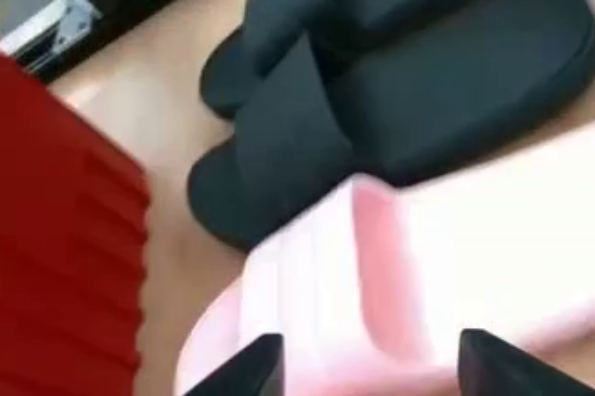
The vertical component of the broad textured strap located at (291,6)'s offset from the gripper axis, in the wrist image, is 2.7 in up.
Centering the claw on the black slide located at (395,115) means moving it 1.2 in to the right and 0.6 in up.
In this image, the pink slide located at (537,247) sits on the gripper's right.
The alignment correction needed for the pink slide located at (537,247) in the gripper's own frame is 3.1 in to the right and 0.9 in down.
